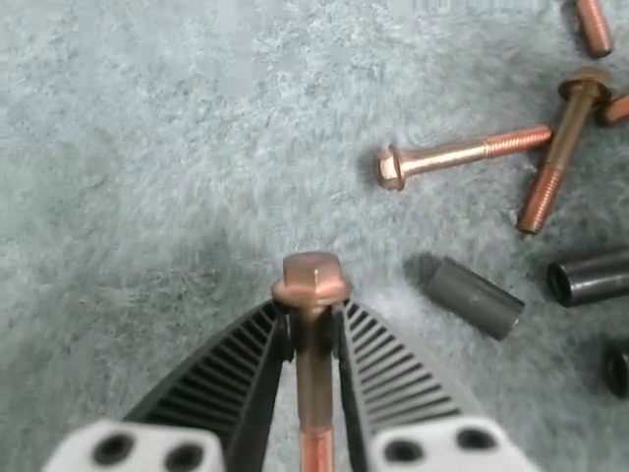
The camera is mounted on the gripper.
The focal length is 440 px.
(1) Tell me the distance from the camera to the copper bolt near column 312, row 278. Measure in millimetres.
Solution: 120 millimeters
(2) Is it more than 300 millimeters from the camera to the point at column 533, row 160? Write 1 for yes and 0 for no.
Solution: 0
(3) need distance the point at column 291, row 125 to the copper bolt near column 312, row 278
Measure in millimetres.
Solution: 113 millimeters
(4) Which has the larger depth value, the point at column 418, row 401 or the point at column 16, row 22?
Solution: the point at column 16, row 22
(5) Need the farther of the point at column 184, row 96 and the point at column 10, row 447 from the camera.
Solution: the point at column 184, row 96
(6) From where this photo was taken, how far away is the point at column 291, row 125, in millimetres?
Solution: 212 millimeters
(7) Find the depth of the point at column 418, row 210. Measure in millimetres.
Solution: 192 millimeters
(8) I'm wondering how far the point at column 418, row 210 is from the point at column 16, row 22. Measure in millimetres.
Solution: 256 millimeters
